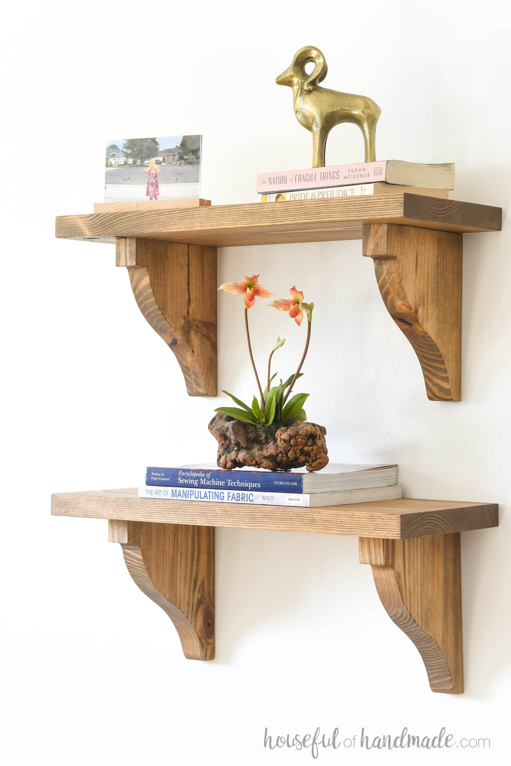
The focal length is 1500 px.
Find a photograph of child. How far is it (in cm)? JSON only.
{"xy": [152, 168], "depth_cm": 206.4}
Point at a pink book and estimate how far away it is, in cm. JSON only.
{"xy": [358, 176], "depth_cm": 188.7}
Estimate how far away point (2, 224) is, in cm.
246.1
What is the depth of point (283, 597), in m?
2.179
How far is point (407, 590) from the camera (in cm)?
192.6
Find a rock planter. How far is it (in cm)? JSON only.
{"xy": [269, 444], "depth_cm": 196.0}
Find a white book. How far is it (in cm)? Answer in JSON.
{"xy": [270, 495], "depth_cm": 191.6}
